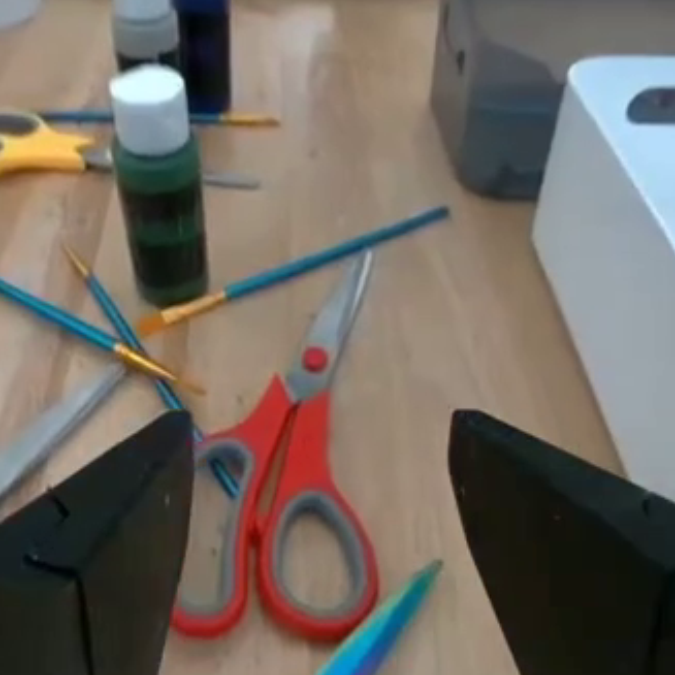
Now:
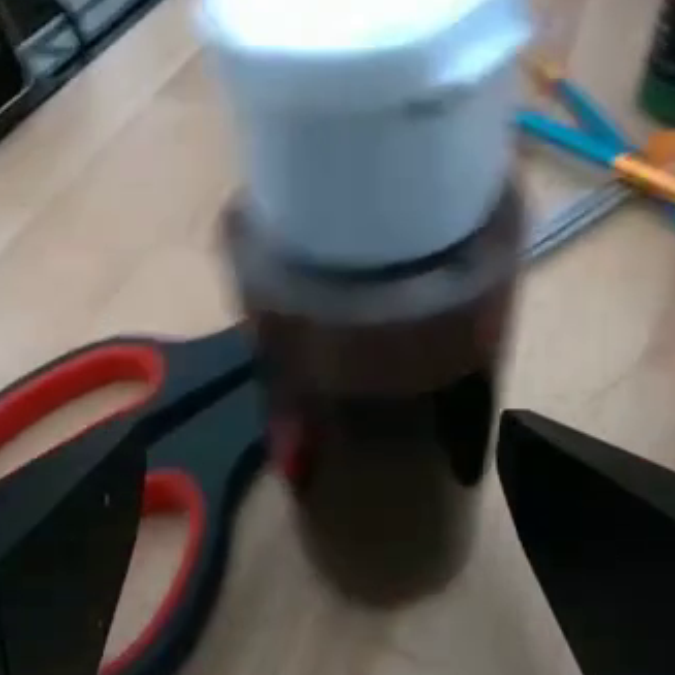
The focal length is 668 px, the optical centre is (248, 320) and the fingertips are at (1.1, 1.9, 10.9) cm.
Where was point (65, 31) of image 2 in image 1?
out of view
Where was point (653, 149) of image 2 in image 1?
[143, 326]
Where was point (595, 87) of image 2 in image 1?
[109, 279]
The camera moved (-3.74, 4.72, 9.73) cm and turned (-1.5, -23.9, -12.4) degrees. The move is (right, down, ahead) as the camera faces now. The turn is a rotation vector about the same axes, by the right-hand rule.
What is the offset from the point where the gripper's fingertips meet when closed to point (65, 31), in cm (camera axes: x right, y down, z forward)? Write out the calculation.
Match in image 1: out of view, so can't triangulate
Depth by eye ≈ 28.7 cm
Right of the camera ≈ -8.0 cm
Down from the camera ≈ -12.5 cm
From the fingertips = (right, down, depth) - fingertips = (-8.0, -12.5, 28.7) - (1.1, 1.9, 10.9) = (-9.1, -14.4, 17.8) cm
Would the fingertips close on that exact spot? no
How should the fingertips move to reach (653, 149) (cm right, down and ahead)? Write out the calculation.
Match in image 1: (143, 326)
Lens distortion: small
With the camera's turn undone = (143, 326) rotated by (1.5, 23.9, 12.4) degrees = (428, 316)
Parallax in x = 428 - 653 = -225 px
Pixels from centre = 428 - 248 = 180 px
Depth = (focal length · move right - pixels from centre · move ahead) / parallax = (668 · (-3.74) - 180 · 9.73) / (-225) = (-2498.32 - 1751.4) / (-225) = -4249.72 / (-225) = 18.9 cm
Right of the camera ≈ 11.6 cm
Down from the camera ≈ -4.9 cm
From the fingertips = (right, down, depth) - fingertips = (11.6, -4.9, 18.9) - (1.1, 1.9, 10.9) = (10.5, -6.8, 8.0) cm
Would the fingertips close on that exact spot? no
